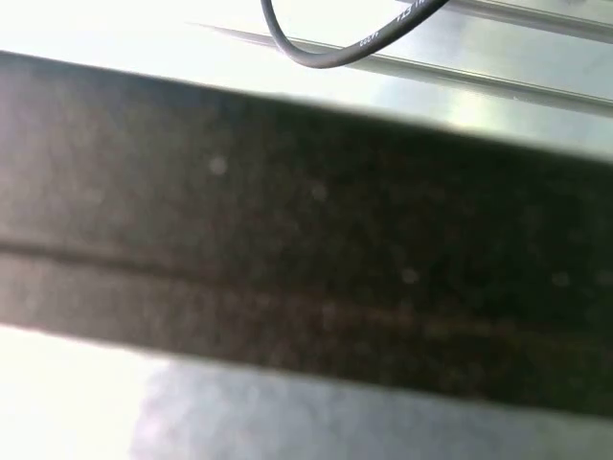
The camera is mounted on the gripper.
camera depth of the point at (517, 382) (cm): 18.0
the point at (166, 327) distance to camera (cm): 17.7
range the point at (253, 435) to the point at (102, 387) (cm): 7.3
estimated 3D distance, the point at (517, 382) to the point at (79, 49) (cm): 27.0
